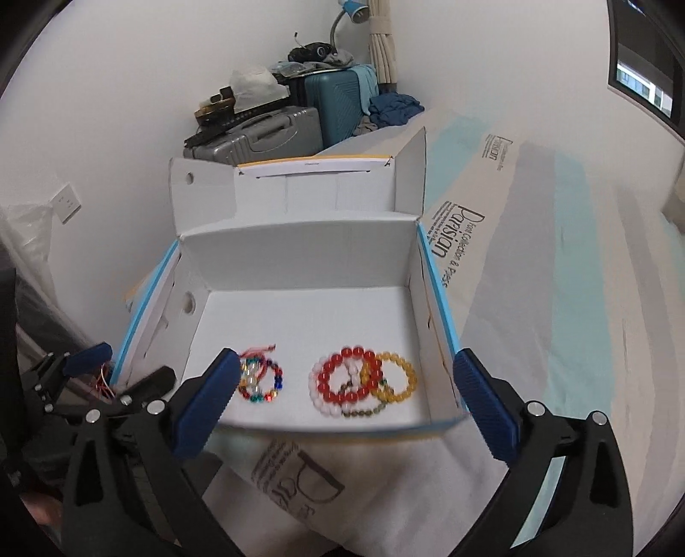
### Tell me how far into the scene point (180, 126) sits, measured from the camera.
The depth is 64.5 cm.

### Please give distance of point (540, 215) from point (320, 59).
My estimate is 95.5 cm.

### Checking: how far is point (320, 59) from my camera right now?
About 77.0 cm.

